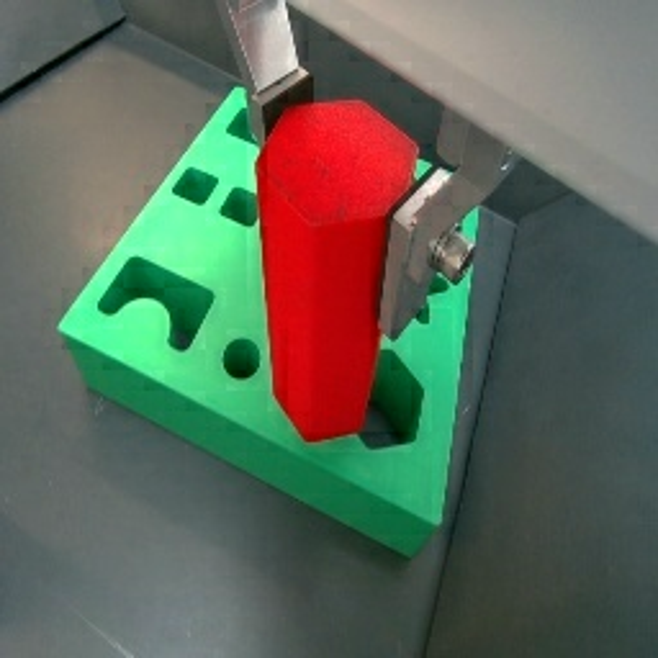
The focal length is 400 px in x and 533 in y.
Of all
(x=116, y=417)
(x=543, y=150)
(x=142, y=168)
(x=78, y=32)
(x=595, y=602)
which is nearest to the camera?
(x=543, y=150)

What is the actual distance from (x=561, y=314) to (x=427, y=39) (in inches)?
10.58

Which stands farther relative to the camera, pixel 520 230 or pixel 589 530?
pixel 520 230

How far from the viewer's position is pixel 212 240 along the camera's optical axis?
0.905ft

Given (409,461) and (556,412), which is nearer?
(409,461)

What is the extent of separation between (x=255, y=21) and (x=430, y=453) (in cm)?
17.7

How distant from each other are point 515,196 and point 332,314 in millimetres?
324

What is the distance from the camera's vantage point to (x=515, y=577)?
208mm

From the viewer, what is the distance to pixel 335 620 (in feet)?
0.732

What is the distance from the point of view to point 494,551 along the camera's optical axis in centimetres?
22.2

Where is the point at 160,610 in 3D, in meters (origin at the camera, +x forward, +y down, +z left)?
(0.216, 0.115, 0.087)

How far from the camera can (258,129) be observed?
14.1 centimetres

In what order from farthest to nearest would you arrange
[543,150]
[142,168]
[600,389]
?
[142,168], [600,389], [543,150]

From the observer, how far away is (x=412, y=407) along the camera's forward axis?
252 mm

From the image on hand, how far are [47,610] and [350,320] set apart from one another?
0.668 feet

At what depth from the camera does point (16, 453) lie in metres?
0.244

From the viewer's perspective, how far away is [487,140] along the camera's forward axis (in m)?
0.091

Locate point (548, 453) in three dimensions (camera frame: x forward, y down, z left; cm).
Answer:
(23.5, 5.5, -13.4)

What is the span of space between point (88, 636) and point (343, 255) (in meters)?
0.206

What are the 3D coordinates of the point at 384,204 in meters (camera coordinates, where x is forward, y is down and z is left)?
(0.118, -0.028, -0.018)

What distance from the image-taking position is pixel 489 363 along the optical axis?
12.19 inches

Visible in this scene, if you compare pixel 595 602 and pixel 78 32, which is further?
pixel 78 32

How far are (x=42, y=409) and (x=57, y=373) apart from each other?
21mm
